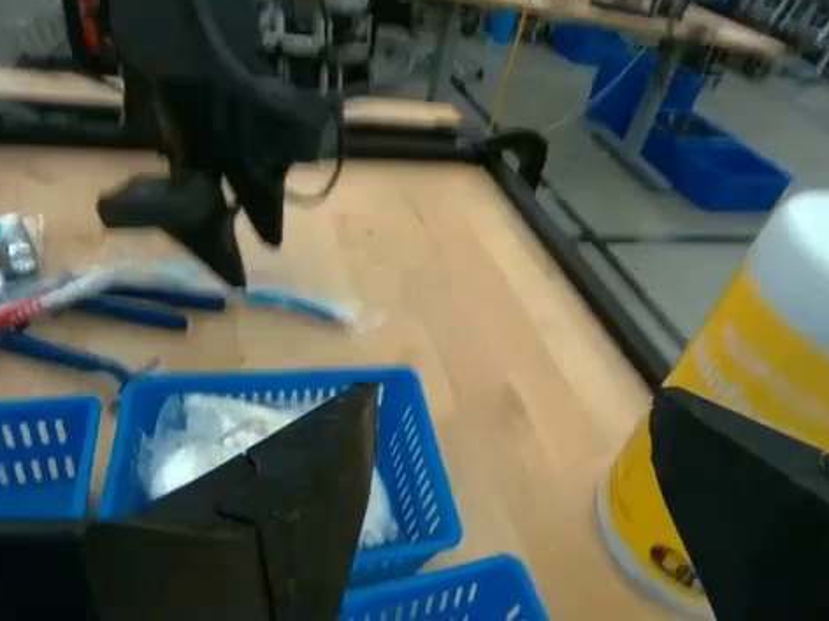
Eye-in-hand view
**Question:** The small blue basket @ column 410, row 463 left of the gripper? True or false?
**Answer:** true

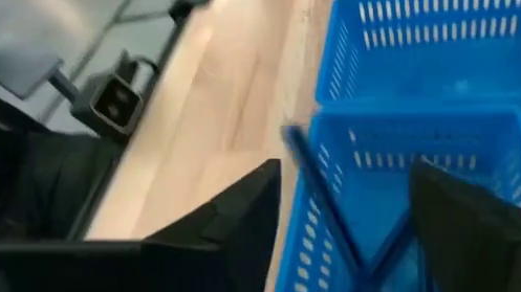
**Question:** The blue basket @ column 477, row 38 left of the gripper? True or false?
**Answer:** false

